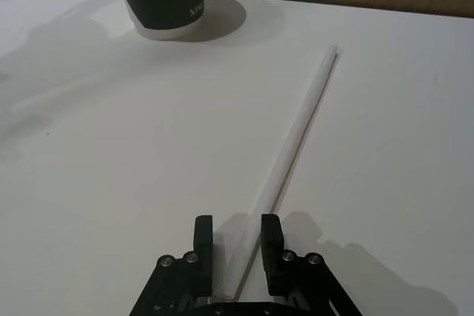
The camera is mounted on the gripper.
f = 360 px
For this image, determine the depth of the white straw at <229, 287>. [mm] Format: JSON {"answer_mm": 160}
